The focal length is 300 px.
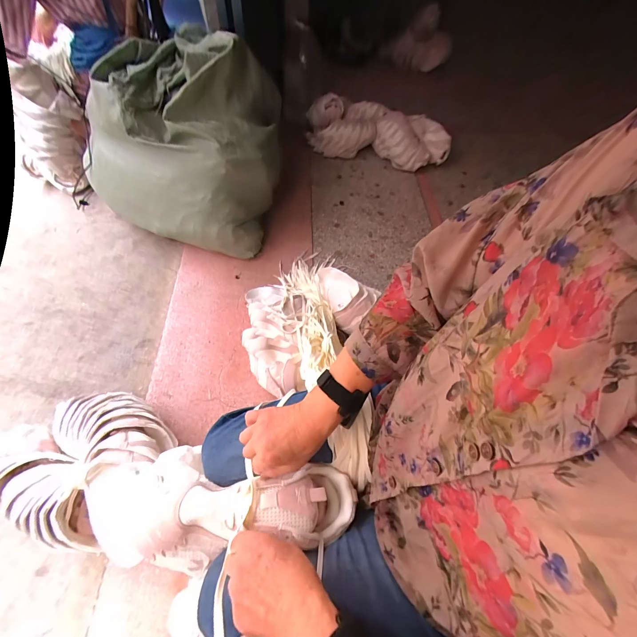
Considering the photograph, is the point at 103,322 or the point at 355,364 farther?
the point at 103,322

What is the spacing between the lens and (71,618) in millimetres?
661

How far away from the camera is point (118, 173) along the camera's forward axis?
3.296 feet

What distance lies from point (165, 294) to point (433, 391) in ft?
3.59

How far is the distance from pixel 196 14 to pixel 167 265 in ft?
6.13

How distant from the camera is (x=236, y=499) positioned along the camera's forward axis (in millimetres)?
373

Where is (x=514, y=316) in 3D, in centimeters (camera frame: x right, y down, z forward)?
(13.0, -0.1, 19.7)

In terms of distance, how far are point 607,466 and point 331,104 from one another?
1.77 meters

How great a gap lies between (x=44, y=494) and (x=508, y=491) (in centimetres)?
86.5

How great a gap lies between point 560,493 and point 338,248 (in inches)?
45.33

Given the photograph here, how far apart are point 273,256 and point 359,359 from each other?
92.3 cm

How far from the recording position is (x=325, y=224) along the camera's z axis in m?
1.31

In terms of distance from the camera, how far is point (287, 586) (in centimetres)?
26.0

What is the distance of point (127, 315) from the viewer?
40.12 inches

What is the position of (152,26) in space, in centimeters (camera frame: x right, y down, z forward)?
(-60.9, -107.3, 109.0)

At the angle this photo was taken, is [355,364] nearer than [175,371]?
Yes

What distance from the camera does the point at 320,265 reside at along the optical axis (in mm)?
1181

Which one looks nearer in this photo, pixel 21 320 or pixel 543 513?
pixel 543 513

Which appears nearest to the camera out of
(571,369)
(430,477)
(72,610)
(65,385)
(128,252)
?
(571,369)

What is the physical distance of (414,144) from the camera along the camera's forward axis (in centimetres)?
154.1

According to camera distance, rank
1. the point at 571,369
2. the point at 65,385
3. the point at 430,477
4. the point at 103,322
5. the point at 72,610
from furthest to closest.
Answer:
the point at 103,322, the point at 65,385, the point at 72,610, the point at 430,477, the point at 571,369

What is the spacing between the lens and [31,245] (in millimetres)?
1233

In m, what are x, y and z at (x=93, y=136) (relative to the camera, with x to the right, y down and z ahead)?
(-0.737, -0.599, 0.975)
